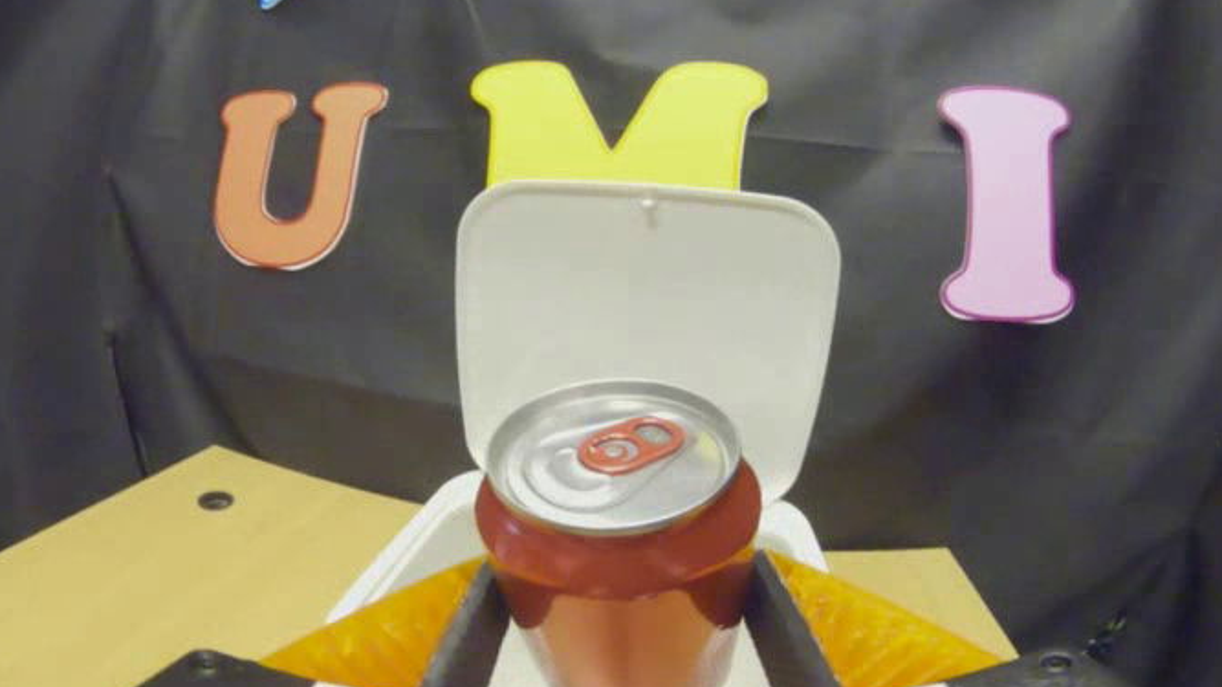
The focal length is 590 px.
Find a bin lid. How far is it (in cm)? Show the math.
Pixel: (656, 283)
Edge pixels: (456, 310), (827, 354)
Size in the image = sqrt((827 - 456)^2 + (354 - 310)^2) = 374 px
True size ≈ 19.0 cm
Depth = focal length * true size / size in the image = 590 * 19.0 / 374 = 30.0 cm
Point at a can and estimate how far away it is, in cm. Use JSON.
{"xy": [616, 508], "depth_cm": 10.2}
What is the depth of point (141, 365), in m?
0.77
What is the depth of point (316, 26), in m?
0.68
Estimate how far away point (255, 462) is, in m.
0.78
